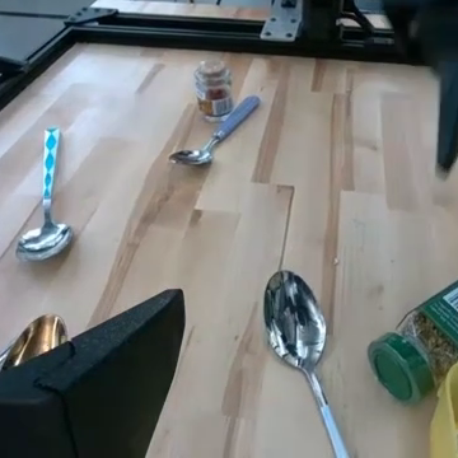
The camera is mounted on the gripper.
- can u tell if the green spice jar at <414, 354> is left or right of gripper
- My answer: right.
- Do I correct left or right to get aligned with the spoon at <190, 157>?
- The answer is left.
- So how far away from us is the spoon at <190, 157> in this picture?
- Roughly 16.1in from the viewpoint.
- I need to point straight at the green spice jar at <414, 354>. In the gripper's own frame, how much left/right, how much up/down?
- It's 2.5in right and 3.7in down.
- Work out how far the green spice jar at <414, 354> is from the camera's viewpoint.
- Maybe 9.5in.
